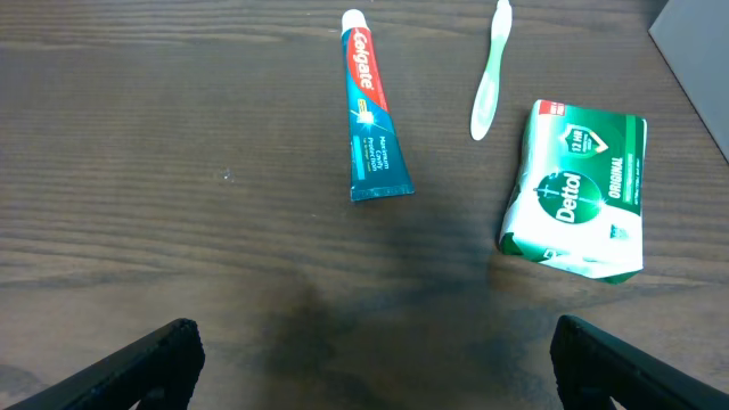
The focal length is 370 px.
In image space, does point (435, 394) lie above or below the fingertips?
below

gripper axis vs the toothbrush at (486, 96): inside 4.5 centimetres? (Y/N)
N

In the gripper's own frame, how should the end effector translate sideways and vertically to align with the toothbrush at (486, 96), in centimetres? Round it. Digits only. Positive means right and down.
7, -3

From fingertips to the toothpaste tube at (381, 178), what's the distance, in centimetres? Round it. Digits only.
12

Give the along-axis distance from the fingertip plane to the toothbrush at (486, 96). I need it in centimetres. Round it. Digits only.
16

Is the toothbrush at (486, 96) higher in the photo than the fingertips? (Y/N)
Y

